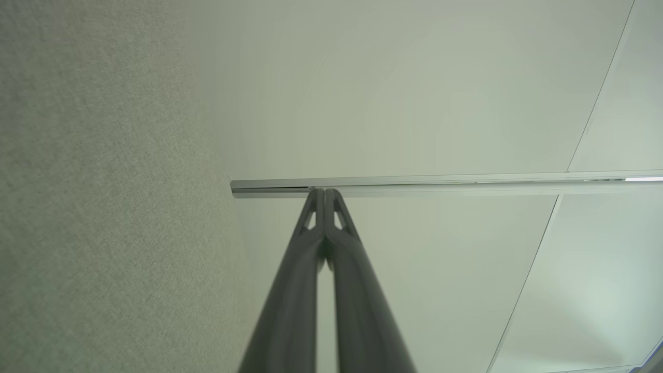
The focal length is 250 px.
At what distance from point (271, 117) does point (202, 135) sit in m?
0.363

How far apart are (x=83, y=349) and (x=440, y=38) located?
71.4 centimetres

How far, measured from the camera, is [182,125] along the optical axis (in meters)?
0.277

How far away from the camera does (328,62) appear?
2.013ft

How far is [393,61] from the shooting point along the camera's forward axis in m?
0.609

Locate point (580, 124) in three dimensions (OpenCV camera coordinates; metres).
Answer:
(0.634, -0.136, 0.621)

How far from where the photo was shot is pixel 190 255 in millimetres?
277

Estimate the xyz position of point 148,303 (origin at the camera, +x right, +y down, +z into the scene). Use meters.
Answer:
(-0.155, 0.107, 0.210)

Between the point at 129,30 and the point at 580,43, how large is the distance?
83.0cm

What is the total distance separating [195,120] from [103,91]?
0.430 feet

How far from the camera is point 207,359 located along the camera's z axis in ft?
0.983

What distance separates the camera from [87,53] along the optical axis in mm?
163

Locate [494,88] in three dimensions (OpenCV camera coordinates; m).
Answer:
(0.391, -0.216, 0.601)

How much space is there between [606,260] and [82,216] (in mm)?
1204

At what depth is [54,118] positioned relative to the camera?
0.140m

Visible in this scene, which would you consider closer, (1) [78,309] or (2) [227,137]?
(1) [78,309]

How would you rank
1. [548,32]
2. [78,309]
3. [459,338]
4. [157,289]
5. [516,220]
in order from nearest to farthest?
[78,309] < [157,289] < [548,32] < [516,220] < [459,338]

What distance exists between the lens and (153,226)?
0.727ft

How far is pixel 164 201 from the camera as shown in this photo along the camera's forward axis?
0.240 meters

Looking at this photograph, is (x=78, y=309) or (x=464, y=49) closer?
(x=78, y=309)

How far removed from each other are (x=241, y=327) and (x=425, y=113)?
62.2 cm

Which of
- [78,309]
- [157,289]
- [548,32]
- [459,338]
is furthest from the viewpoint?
[459,338]

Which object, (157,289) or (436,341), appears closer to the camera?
(157,289)
